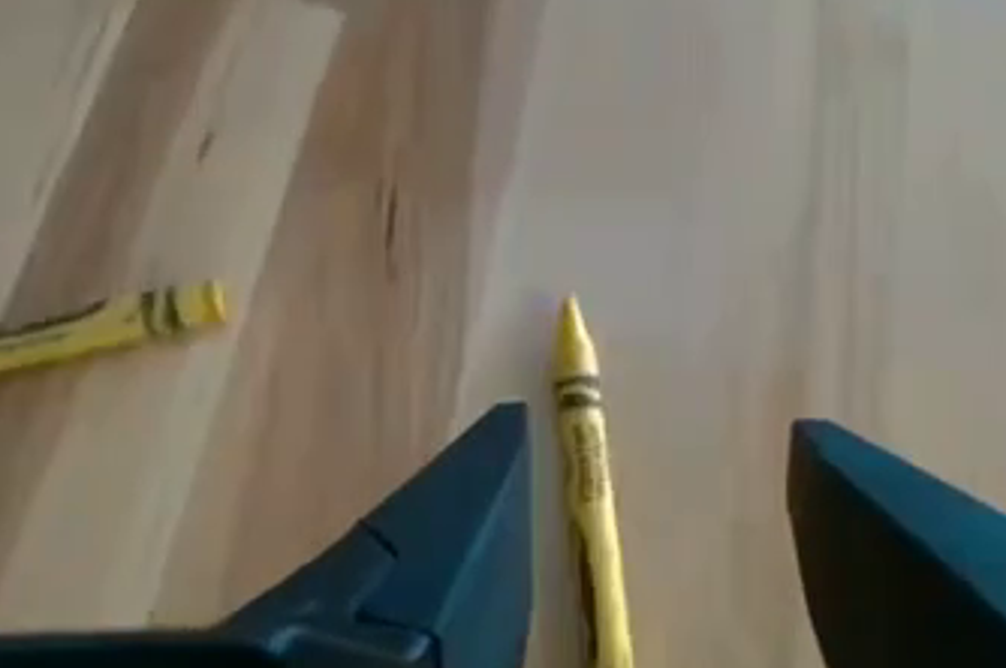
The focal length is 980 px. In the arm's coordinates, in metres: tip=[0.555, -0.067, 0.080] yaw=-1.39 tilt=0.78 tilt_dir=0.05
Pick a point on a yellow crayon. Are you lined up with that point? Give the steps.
Yellow crayon: at (591, 537)
Where the gripper would land if lowered vertically: (595, 559)
Error right in the image ≈ 0.000 m
Error up in the image ≈ 0.004 m
Image right, in the arm's axes = (cos(yaw), sin(yaw)) = (cos(-1.39), sin(-1.39)) = (0.180, -0.984)
Image up, in the arm's axes = (-sin(yaw), cos(yaw)) = (0.984, 0.180)
Move = error right · image right + error up · image up = 0.000 · (0.180, -0.984) + 0.004 · (0.984, 0.180) = (0.004, 0.001) m
Target = tip + move = (0.555, -0.067) + (0.004, 0.001) = (0.559, -0.066) m
Length of the move = √(0.004² + 0.001²) = 0.004 m
Lined up (within 0.02 m)? 0.004 < 0.02, so yes
